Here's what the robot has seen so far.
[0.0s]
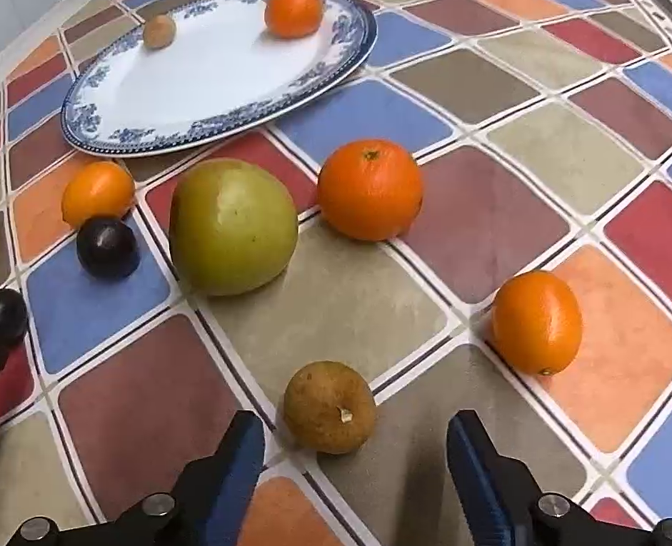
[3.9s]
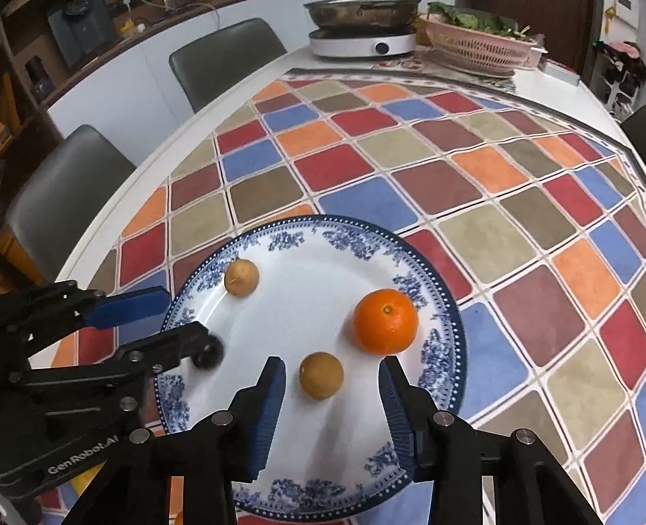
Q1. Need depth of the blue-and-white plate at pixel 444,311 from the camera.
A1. roughly 17 centimetres

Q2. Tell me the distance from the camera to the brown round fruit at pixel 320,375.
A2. roughly 15 centimetres

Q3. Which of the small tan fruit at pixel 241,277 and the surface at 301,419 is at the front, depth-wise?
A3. the surface at 301,419

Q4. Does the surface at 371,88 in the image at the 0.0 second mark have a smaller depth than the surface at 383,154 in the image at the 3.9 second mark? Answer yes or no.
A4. yes

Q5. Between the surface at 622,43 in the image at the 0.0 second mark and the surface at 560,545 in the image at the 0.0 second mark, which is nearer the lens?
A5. the surface at 560,545 in the image at the 0.0 second mark

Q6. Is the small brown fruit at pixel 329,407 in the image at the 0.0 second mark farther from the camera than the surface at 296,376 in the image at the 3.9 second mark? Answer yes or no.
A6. no

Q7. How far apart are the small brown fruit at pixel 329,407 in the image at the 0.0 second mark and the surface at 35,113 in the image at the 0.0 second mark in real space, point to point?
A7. roughly 34 centimetres

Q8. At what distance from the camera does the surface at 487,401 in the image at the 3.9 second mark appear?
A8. roughly 15 centimetres

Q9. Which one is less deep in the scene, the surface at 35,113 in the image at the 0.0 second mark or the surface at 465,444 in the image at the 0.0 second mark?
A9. the surface at 465,444 in the image at the 0.0 second mark

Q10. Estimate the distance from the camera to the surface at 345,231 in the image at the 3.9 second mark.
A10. roughly 22 centimetres

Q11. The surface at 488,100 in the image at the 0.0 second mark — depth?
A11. roughly 23 centimetres

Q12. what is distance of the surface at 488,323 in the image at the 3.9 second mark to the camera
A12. roughly 17 centimetres

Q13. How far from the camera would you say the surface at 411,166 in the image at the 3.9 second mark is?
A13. roughly 28 centimetres

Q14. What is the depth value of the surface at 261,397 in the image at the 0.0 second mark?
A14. roughly 15 centimetres

